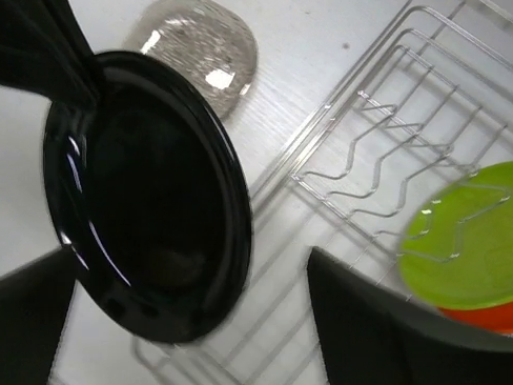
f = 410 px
Query: Laying a cloth over one half of the frame, left or right, which half leaves the green plate at (485, 222) uncovered?
Result: left
Query: If the photo were rotated a quarter turn counterclockwise, would the green plate at (485, 222) end up nearer the top or bottom?
Result: top
